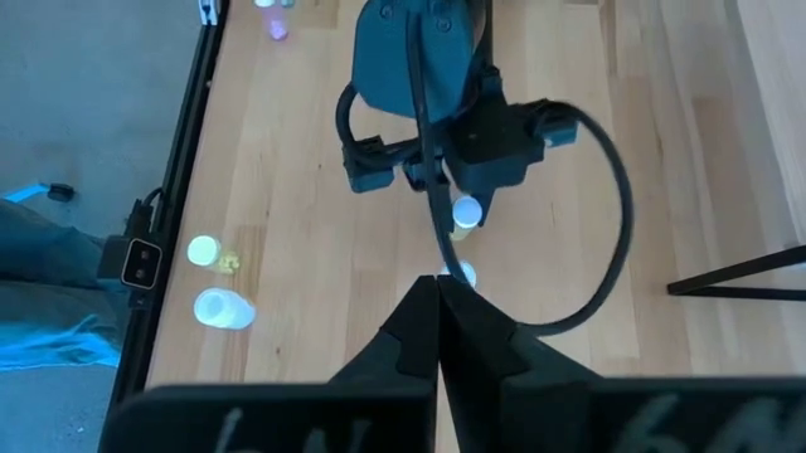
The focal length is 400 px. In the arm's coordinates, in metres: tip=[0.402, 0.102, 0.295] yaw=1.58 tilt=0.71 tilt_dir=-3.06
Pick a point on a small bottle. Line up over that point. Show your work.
Small bottle: at (222, 308)
Where the gripper would land: (429, 348)
Gap right in the picture ≈ -0.180 m
Gap up in the picture ≈ 0.028 m
Picture right, in the arm's axes = (cos(yaw), sin(yaw)) = (cos(1.58), sin(1.58)) = (-0.009, 1.000)
Picture up, in the arm's axes = (-sin(yaw), cos(yaw)) = (-1.000, -0.009)
Move = gap right × picture right + gap up × picture up = -0.180 × (-0.009, 1.000) + 0.028 × (-1.000, -0.009) = (-0.026, -0.180) m
Target = tip + move = (0.402, 0.102) + (-0.026, -0.180) = (0.376, -0.078) m
Distance to move = √((-0.026)² + (-0.180)²) = 0.182 m
Lined up before the move (within 0.02 m)? 0.182 ≥ 0.02, so no
